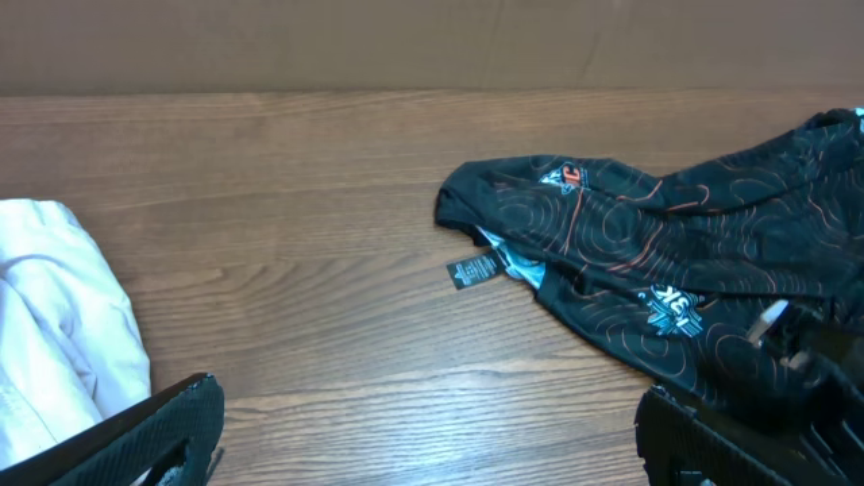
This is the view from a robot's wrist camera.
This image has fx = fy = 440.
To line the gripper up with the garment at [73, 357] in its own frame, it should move 25.4 cm to the left and 13.4 cm down.
